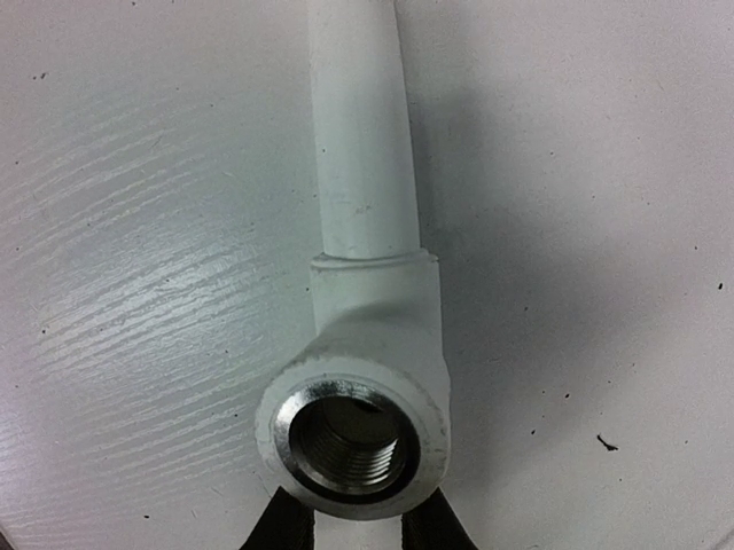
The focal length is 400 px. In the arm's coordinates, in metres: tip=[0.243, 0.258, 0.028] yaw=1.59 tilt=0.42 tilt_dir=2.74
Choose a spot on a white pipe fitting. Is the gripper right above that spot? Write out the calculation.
White pipe fitting: pixel (352, 417)
Where the gripper would land: (367, 473)
Error right in the image ≈ -0.006 m
Error up in the image ≈ 0.021 m
Image right, in the arm's axes = (cos(yaw), sin(yaw)) = (cos(1.59), sin(1.59)) = (-0.019, 1.000)
Image up, in the arm's axes = (-sin(yaw), cos(yaw)) = (-1.000, -0.019)
Move = error right × image right + error up × image up = -0.006 × (-0.019, 1.000) + 0.021 × (-1.000, -0.019) = (-0.021, -0.006) m
New position = tip + move = (0.243, 0.258) + (-0.021, -0.006) = (0.222, 0.252) m
Length of the move = √((-0.021)² + (-0.006)²) = 0.022 m
Lined up (within 0.02 m)? 0.022 ≥ 0.02, so no
